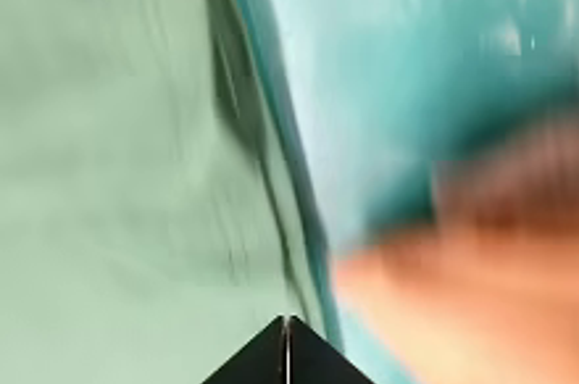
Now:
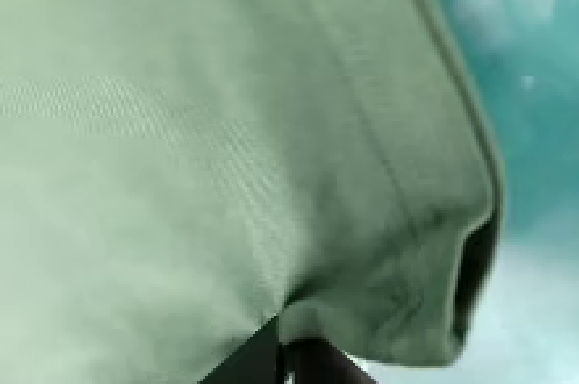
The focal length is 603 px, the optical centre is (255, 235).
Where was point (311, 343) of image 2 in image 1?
on the gripper
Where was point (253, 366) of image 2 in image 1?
on the gripper
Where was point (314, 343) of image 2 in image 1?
on the gripper
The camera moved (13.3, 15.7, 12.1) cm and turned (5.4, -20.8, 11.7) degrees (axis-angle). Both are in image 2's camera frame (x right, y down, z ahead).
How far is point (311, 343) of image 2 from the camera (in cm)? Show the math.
In image 1: it moves with the camera, so can't triangulate
Depth ≈ 17.0 cm
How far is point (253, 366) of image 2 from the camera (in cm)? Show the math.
In image 1: it moves with the camera, so can't triangulate
Depth ≈ 15.5 cm
